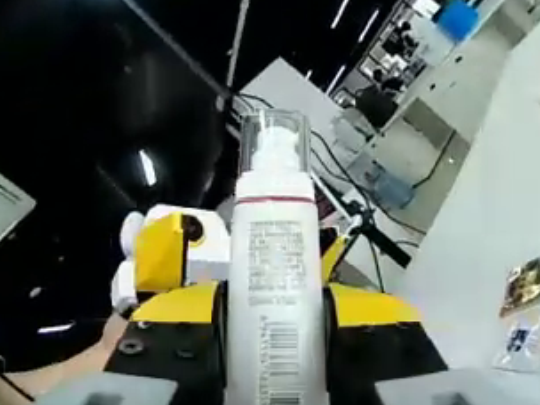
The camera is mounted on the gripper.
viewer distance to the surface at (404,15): 485 cm
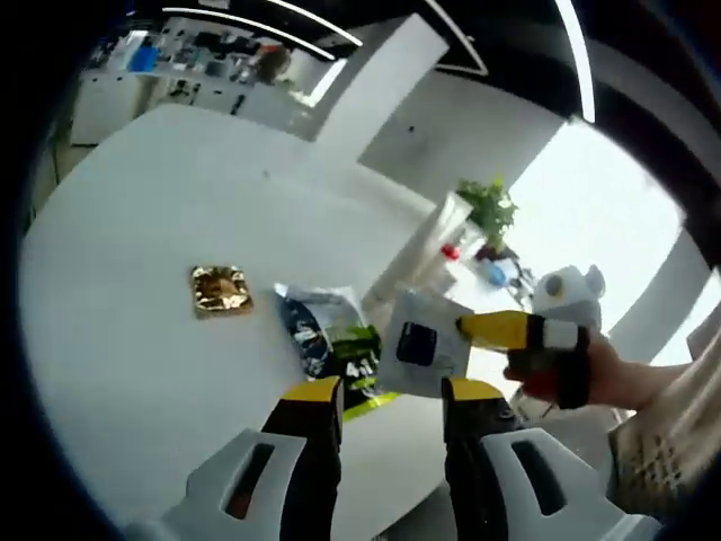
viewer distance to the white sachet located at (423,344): 14 cm
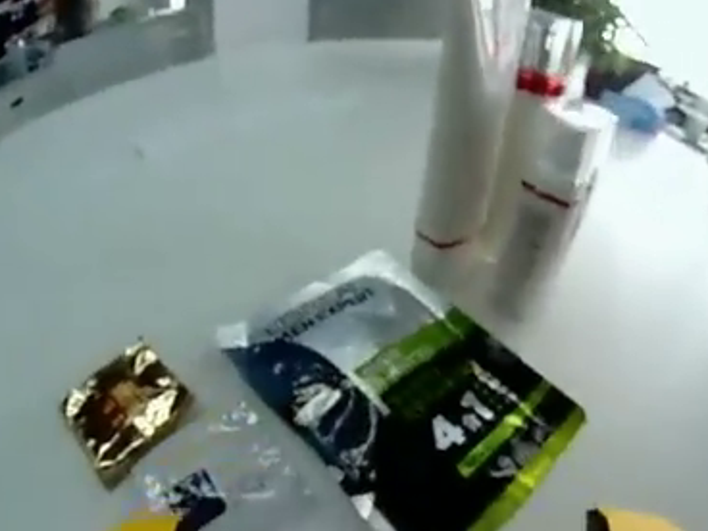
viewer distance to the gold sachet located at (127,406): 17 cm
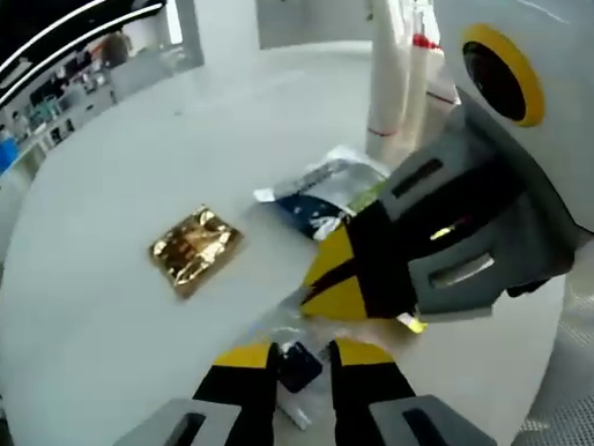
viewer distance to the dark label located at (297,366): 11 cm
